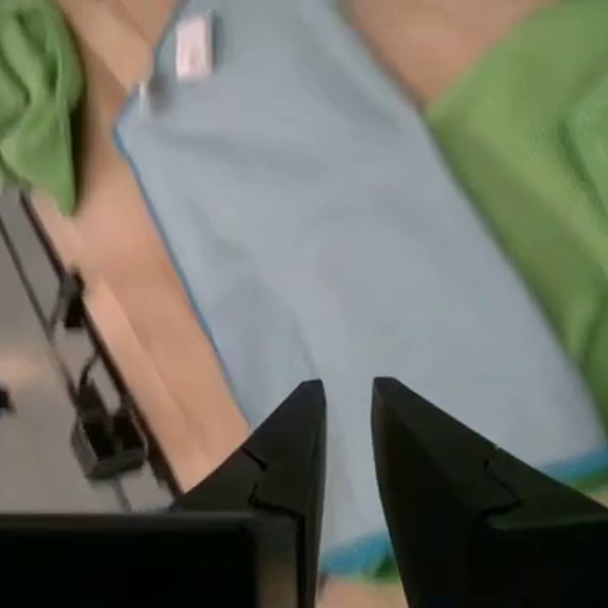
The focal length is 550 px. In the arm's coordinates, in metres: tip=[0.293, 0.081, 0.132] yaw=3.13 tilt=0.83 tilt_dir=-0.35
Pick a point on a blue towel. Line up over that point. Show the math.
Blue towel: at (348, 276)
Where the gripper would land: (578, 333)
Offset right in the image ~ -0.115 m
Offset up in the image ~ 0.017 m
Image right, in the arm's axes = (cos(yaw), sin(yaw)) = (cos(3.13), sin(3.13)) = (-1.000, 0.012)
Image up, in the arm's axes = (-sin(yaw), cos(yaw)) = (-0.012, -1.000)
Move = offset right * image right + offset up * image up = -0.115 * (-1.000, 0.012) + 0.017 * (-0.012, -1.000) = (0.115, -0.018) m
Target = tip + move = (0.293, 0.081) + (0.115, -0.018) = (0.408, 0.063) m
Distance to move = sqrt(0.115**2 + (-0.018)**2) = 0.116 m
Lined up before moving (within 0.02 m)? 0.116 >= 0.02, so no
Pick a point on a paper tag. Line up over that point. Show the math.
Paper tag: at (195, 27)
Where the gripper would land: (578, 333)
Offset right in the image ~ -0.245 m
Offset up in the image ~ 0.173 m
Image right, in the arm's axes = (cos(yaw), sin(yaw)) = (cos(3.13), sin(3.13)) = (-1.000, 0.012)
Image up, in the arm's axes = (-sin(yaw), cos(yaw)) = (-0.012, -1.000)
Move = offset right * image right + offset up * image up = -0.245 * (-1.000, 0.012) + 0.173 * (-0.012, -1.000) = (0.243, -0.176) m
Target = tip + move = (0.293, 0.081) + (0.243, -0.176) = (0.536, -0.095) m
Distance to move = sqrt(0.243**2 + (-0.176)**2) = 0.300 m
Lined up before moving (within 0.02 m)? 0.300 >= 0.02, so no
